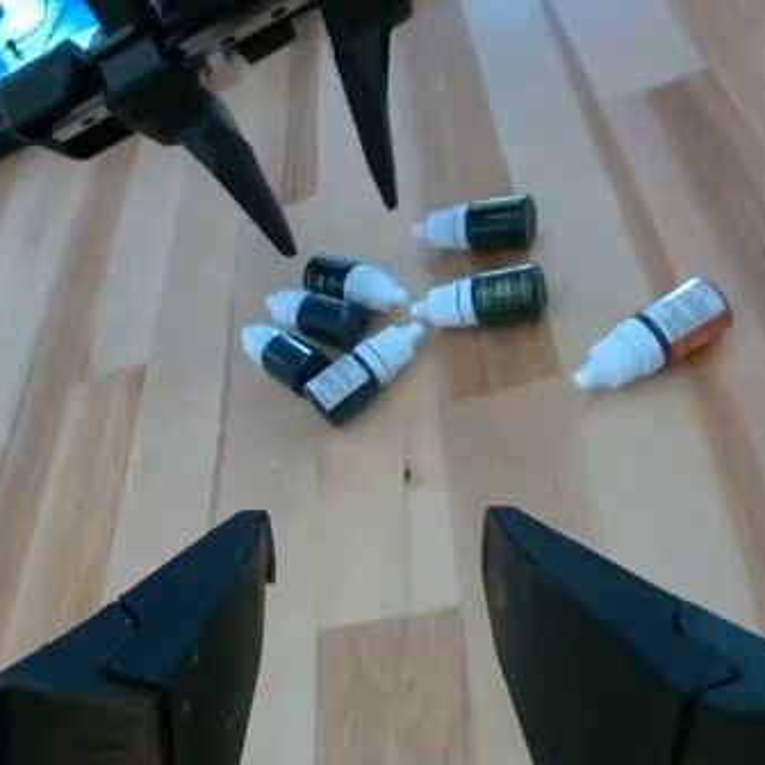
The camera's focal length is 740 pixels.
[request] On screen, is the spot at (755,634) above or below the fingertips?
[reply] In the 2D image, the spot at (755,634) is below the fingertips.
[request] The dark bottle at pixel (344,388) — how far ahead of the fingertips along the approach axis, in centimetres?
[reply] 15.3 cm or so.
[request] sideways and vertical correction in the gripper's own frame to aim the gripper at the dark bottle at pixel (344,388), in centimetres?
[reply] Move the gripper 0.1 cm right and 2.4 cm down.
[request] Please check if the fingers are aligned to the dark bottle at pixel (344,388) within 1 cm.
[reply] no
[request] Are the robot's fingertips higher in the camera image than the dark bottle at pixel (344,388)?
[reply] No.
